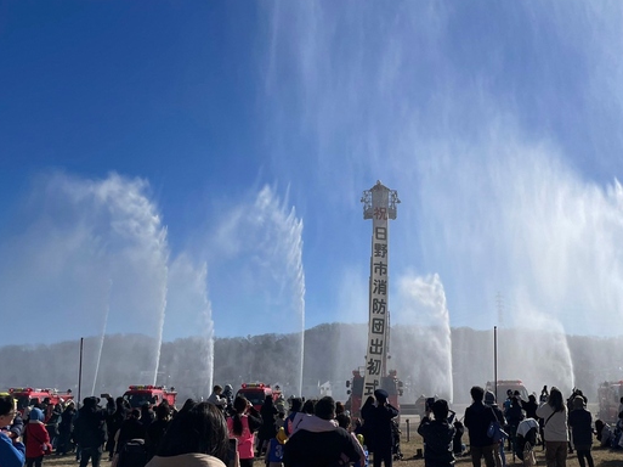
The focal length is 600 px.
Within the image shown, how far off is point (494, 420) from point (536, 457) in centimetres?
955

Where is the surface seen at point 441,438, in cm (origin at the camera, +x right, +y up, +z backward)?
(201, -316, -918)

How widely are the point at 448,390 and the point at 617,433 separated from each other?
37175 mm

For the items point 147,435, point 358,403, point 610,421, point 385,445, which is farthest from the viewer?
point 358,403

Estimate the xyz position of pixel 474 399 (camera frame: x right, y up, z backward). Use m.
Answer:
(3.38, -3.44, -12.26)

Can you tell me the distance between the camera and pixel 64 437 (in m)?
24.0

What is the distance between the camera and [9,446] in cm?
567

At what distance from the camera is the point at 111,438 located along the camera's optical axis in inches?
629

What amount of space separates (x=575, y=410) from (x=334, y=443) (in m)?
10.5

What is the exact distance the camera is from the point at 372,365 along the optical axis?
3307 cm

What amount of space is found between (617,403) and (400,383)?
42.8ft

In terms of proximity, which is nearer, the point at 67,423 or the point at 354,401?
the point at 67,423

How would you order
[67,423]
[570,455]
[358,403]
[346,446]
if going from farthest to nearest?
[358,403] > [67,423] > [570,455] > [346,446]

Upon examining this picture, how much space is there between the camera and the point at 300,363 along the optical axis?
3981 centimetres

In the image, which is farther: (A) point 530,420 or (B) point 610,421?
(B) point 610,421

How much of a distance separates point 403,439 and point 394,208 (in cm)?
1376

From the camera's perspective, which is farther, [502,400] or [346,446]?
[502,400]

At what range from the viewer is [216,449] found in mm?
3444

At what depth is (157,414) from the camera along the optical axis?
30.9 feet

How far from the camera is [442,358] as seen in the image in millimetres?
53225

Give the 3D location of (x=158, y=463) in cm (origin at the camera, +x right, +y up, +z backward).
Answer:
(-80, -122, -327)

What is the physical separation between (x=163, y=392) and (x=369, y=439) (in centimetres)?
1839

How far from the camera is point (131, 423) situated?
11.7m
